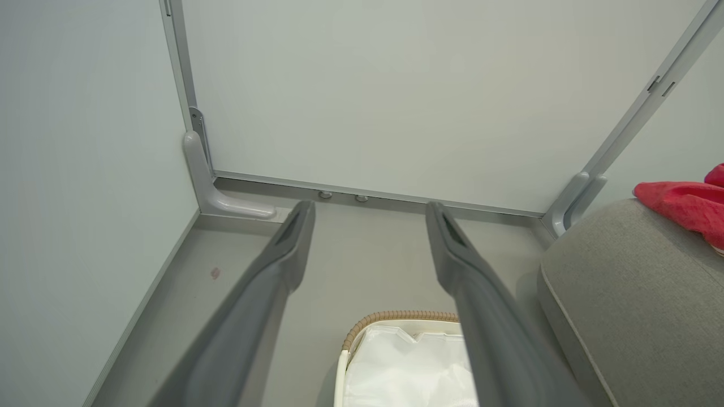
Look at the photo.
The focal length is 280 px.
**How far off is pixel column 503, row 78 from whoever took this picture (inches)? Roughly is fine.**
22 in

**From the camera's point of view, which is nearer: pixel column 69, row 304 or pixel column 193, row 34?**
pixel column 69, row 304

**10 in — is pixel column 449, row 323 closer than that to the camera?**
no

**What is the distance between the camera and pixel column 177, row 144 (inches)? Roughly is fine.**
18 in

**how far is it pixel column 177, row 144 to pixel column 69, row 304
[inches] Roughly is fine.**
11 in

